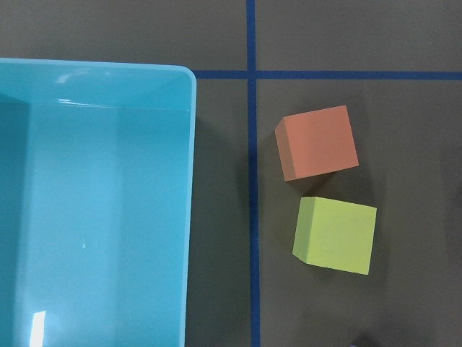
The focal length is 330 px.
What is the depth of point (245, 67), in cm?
38.4
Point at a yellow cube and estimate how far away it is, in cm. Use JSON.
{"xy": [335, 235], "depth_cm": 31.8}
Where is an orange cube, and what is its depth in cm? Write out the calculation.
Pixel: (317, 143)
Opposite edges: (309, 112), (322, 173)
Span in pixels = sqrt((322 - 309)**2 + (173 - 112)**2) = 62 px
Actual span ~ 6.1 cm
Depth = focal length * actual span / span in pixels = 330 * 6.1 / 62 = 32.5 cm
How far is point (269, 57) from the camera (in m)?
0.386
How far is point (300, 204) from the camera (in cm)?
37.2
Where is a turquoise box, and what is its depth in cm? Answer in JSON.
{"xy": [94, 202], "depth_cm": 36.4}
